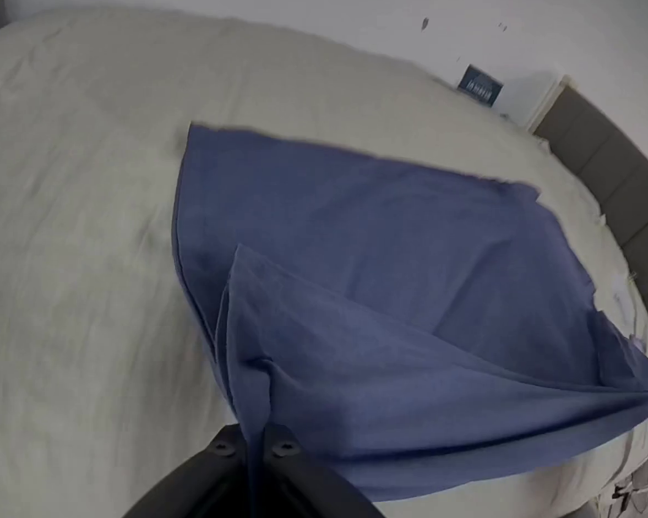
(1) I'd like the distance from the camera to the spot at (338, 116). Give it in m. Return JSON.
Solution: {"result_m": 0.416}
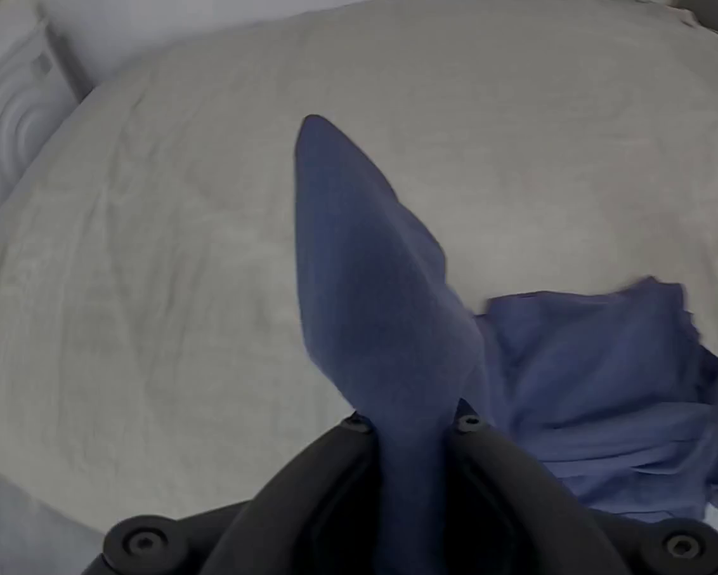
(2) I'd like the distance from the camera to the spot at (648, 393). Give it in m. Return JSON.
Solution: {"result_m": 0.207}
